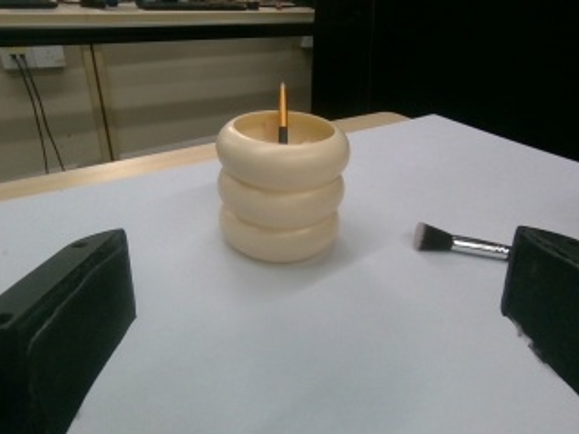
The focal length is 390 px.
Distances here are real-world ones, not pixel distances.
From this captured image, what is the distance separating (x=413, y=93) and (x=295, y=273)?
1241 mm

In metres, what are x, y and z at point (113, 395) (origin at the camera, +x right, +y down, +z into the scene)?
(-0.095, 0.096, 0.208)

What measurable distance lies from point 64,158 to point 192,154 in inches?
42.13

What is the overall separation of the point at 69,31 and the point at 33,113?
18.67 inches

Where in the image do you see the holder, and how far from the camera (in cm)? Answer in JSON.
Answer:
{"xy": [283, 185], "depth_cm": 27.2}

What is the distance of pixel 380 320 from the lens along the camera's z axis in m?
0.268

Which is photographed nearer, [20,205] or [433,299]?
[433,299]

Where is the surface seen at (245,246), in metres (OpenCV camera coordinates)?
(-0.035, 0.023, 0.307)

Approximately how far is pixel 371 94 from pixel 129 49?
0.911m

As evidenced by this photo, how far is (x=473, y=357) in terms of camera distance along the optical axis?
0.247 m

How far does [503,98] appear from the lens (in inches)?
43.31

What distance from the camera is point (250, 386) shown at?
0.219 meters

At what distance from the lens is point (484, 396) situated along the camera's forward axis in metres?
0.223

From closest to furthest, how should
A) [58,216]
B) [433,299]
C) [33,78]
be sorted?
[433,299] < [58,216] < [33,78]

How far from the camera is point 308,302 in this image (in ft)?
0.914

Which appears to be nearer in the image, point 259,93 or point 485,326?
point 485,326

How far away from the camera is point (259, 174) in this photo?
10.65 inches

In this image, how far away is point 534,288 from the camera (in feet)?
0.251
